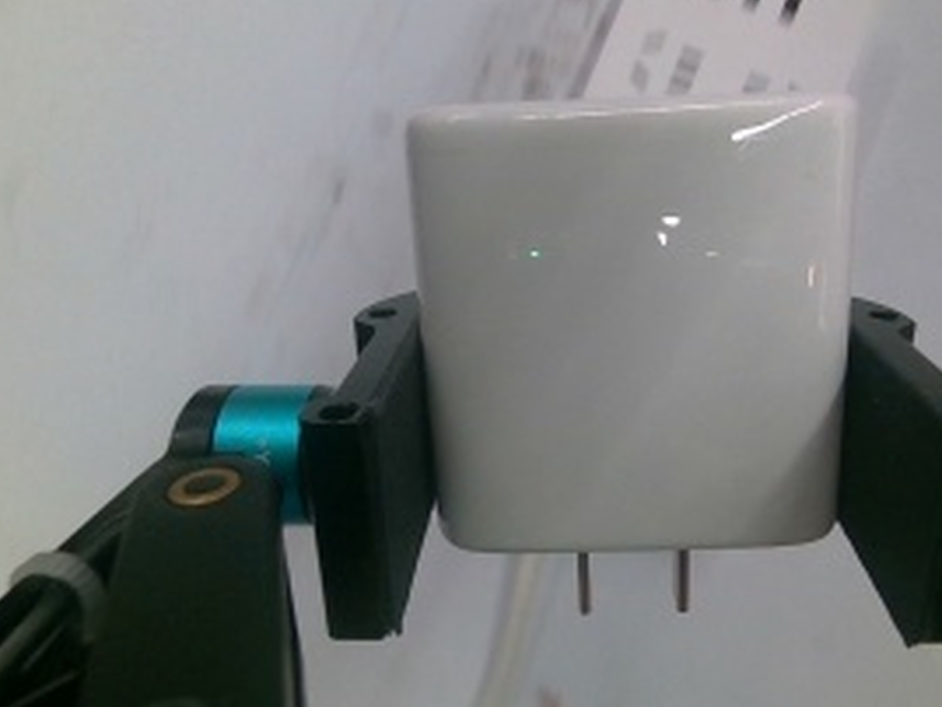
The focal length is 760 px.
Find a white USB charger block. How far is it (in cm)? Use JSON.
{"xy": [635, 225], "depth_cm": 8.6}
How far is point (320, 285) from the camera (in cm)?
28.5
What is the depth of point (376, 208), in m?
0.291
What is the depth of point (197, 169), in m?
0.290
